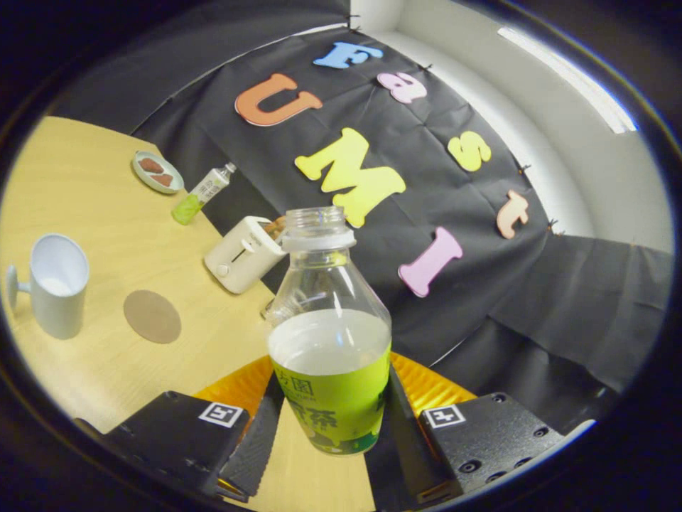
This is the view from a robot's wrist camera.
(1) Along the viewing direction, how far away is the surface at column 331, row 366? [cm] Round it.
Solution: Close to 9 centimetres.
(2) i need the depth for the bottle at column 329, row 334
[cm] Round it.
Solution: Roughly 9 centimetres.
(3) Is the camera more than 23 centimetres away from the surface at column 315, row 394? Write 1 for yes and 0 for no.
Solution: 0
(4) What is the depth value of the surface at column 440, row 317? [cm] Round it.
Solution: I'd estimate 85 centimetres.
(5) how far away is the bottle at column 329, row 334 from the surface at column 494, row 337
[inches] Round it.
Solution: About 39 inches, straight-line.
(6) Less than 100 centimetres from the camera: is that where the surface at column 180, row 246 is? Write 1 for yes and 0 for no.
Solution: 1
